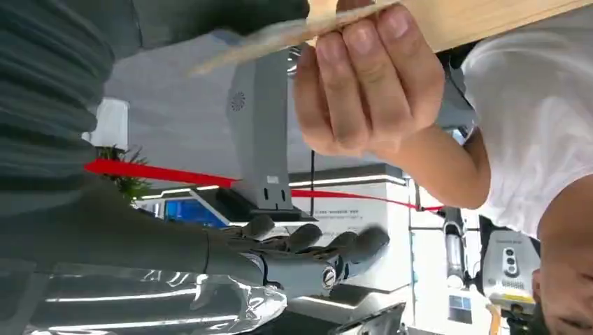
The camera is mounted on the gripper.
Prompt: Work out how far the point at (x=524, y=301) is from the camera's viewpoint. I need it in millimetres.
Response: approximately 1465 millimetres

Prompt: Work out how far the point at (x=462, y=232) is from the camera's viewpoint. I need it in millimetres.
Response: approximately 1826 millimetres

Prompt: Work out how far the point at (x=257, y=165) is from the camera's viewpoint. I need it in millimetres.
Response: approximately 1210 millimetres

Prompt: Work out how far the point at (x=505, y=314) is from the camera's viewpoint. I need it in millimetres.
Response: approximately 1551 millimetres

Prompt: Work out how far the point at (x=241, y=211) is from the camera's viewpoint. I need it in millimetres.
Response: approximately 1142 millimetres

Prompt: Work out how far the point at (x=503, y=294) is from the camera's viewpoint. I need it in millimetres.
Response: approximately 1512 millimetres

